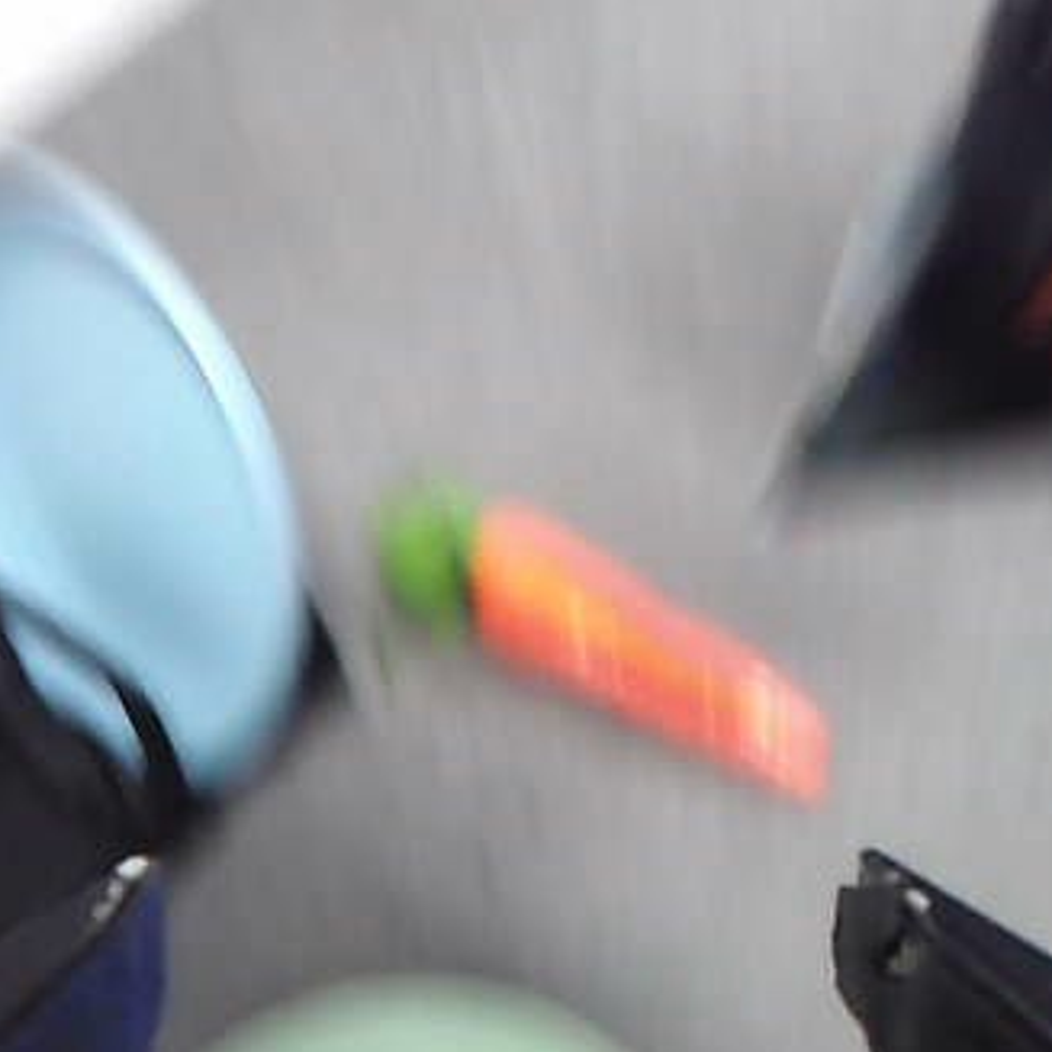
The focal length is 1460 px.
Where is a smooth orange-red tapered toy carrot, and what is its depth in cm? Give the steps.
Pixel: (493, 567)
Edges: (383, 514), (826, 743)
Apparent size = sqrt((826 - 383)^2 + (743 - 514)^2) = 499 px
Real size: about 18.1 cm
Depth = focal length * real size / apparent size = 1460 * 18.1 / 499 = 53.0 cm
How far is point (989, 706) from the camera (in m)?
0.49
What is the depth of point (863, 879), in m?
0.13
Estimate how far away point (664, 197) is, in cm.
65.8
